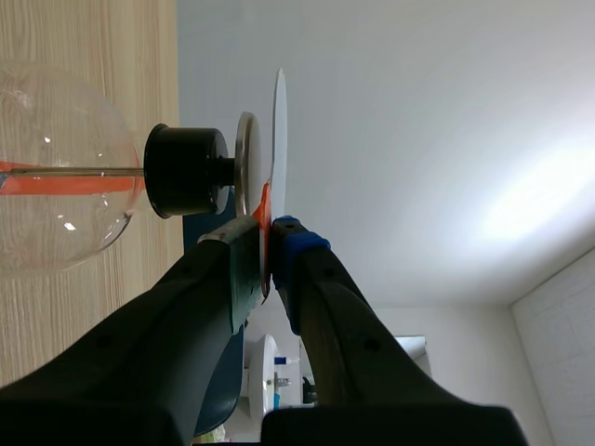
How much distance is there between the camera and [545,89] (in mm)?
1079

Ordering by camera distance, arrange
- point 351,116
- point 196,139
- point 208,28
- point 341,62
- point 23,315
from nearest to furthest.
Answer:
point 196,139, point 23,315, point 208,28, point 341,62, point 351,116

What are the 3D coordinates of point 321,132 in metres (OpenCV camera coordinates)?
(0.060, -0.297, 1.220)

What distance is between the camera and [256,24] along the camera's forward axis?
35.44 inches

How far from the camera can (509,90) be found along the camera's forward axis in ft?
3.552

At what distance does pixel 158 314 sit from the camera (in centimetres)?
7.2

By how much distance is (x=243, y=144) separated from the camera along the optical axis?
0.141 metres

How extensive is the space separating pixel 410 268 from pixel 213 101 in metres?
1.500

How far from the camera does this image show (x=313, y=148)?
1282mm

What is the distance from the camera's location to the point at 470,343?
2537mm

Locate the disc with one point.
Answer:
(278, 130)

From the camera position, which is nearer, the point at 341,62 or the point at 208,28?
the point at 208,28

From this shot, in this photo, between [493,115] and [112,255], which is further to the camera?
[493,115]

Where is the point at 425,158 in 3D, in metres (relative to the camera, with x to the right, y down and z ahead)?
(0.449, -0.231, 1.336)

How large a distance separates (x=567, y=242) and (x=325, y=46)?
5.531 ft

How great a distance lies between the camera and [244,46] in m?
0.949

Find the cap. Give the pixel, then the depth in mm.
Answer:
(244, 163), 141 mm

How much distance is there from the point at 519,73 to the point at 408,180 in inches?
20.94

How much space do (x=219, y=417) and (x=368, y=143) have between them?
3.181ft
